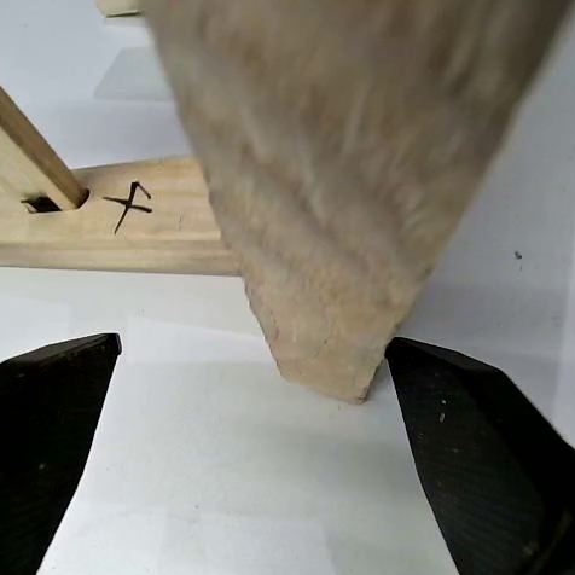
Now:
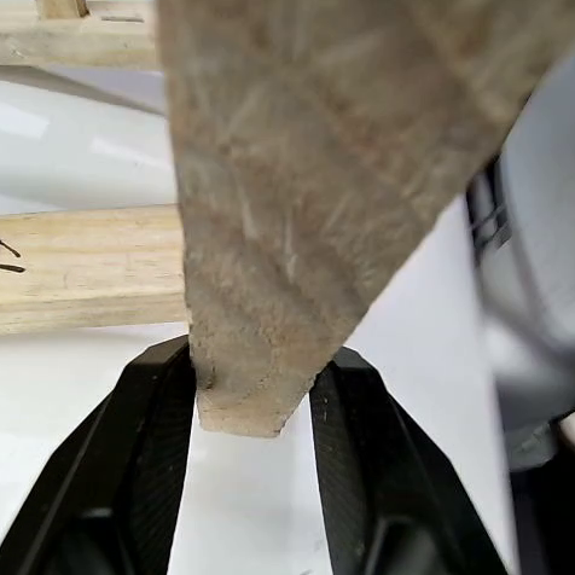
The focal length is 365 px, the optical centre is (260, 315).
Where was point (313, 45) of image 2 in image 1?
moved
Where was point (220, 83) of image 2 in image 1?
moved
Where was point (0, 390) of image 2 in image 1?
[214, 306]
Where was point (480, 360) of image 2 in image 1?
out of view
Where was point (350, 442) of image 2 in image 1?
on the gripper
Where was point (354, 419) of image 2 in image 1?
on the gripper
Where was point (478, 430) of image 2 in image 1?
out of view
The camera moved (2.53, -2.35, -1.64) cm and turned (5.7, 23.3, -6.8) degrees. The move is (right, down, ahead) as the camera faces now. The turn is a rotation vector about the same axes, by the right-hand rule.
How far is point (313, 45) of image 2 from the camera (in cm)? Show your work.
In image 1: it moved, so can't triangulate
Depth by eye ≈ 3.1 cm
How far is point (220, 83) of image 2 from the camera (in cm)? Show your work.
In image 1: it moved, so can't triangulate
Depth by eye ≈ 3.5 cm
